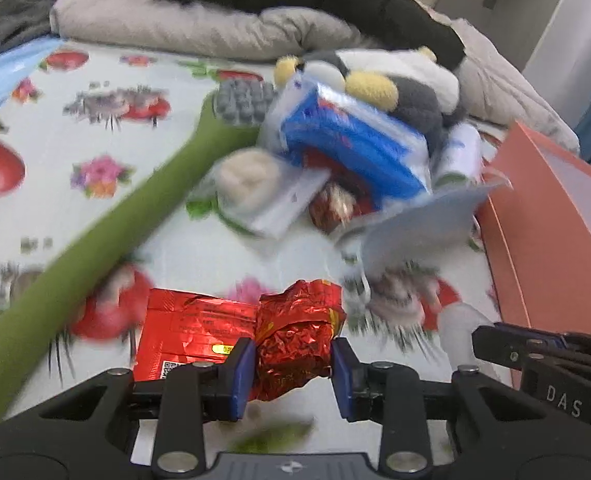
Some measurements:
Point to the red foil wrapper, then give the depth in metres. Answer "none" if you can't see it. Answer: (x=294, y=333), 0.15 m
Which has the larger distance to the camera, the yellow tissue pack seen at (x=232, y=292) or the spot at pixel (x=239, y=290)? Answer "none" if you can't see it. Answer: none
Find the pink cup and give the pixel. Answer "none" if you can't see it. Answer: none
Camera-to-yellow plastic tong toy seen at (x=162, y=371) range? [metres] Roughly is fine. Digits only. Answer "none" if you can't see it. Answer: none
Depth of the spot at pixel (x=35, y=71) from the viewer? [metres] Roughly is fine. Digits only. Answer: 0.37
